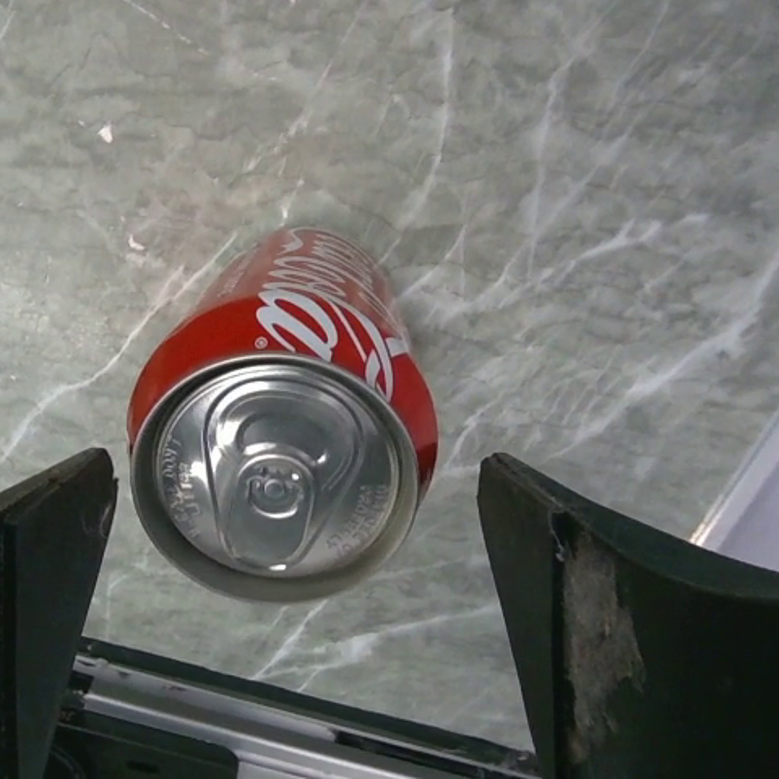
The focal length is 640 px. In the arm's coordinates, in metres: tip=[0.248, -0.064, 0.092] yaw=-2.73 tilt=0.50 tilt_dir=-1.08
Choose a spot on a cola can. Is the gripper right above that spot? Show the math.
Cola can: pixel (284, 426)
Going straight down, the gripper lands at: (307, 456)
Gap right in the picture: about -0.002 m
Gap up in the picture: about 0.021 m
Picture right, in the arm's axes = (cos(yaw), sin(yaw)) = (cos(-2.73), sin(-2.73)) = (-0.916, -0.400)
Picture up, in the arm's axes = (-sin(yaw), cos(yaw)) = (0.400, -0.916)
Move = gap right * picture right + gap up * picture up = -0.002 * (-0.916, -0.400) + 0.021 * (0.400, -0.916) = (0.010, -0.018) m
New position = tip + move = (0.248, -0.064) + (0.010, -0.018) = (0.258, -0.082) m
Length of the move = sqrt(0.010^2 + (-0.018)^2) = 0.021 m
Lined up (within 0.02 m)? 0.021 >= 0.02, so no
